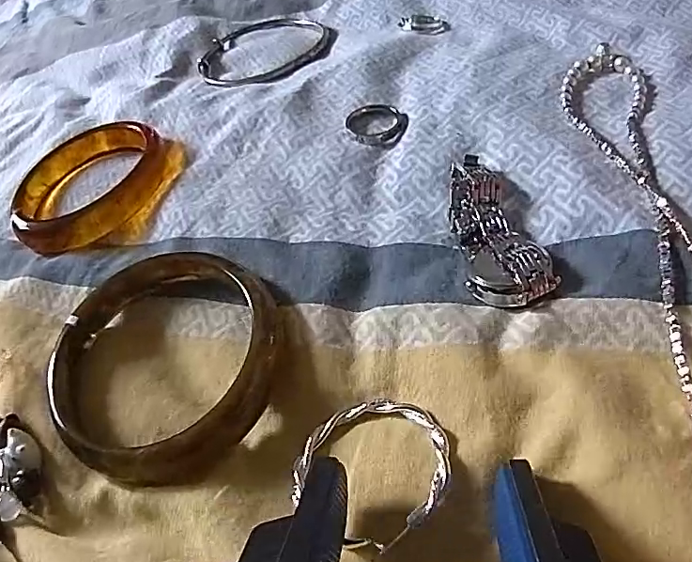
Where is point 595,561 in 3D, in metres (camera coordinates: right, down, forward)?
(0.038, 0.043, 0.076)

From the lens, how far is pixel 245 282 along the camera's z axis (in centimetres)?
16.7

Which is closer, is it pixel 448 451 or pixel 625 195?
pixel 448 451

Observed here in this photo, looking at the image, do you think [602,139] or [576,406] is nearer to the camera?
[576,406]

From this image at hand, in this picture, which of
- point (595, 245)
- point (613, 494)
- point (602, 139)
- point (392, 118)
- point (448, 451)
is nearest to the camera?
point (613, 494)

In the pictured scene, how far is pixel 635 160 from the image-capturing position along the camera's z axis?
15.8 cm

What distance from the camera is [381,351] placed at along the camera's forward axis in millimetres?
147

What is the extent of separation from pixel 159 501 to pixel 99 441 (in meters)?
0.028

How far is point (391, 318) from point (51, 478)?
10.9 cm

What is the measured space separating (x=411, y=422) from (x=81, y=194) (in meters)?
0.182

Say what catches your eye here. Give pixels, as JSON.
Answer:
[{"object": "thin twisted silver bangle", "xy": [380, 459]}]

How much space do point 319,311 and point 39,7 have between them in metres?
0.692

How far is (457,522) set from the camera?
11.1 cm

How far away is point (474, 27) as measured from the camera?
0.236 meters

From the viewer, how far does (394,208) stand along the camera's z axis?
0.584 feet

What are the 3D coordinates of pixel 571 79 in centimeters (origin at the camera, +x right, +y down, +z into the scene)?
(8.0, -7.5, 19.1)

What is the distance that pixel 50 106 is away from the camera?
0.315 meters

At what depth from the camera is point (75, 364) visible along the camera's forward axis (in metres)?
0.168
